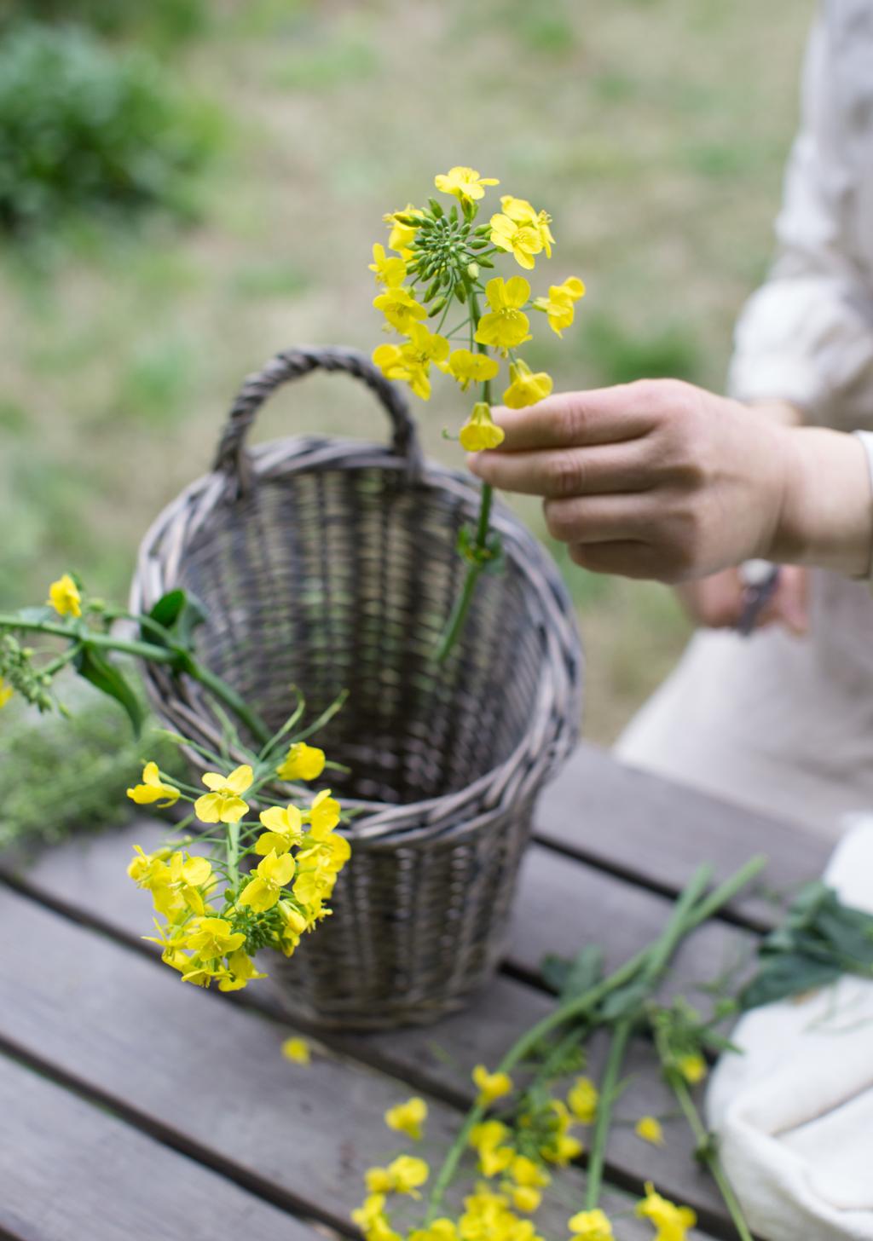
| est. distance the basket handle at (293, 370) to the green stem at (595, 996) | 361 millimetres |
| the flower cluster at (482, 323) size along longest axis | 200 millimetres |
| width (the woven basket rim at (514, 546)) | 229 millimetres |
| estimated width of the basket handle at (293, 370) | 89 millimetres |
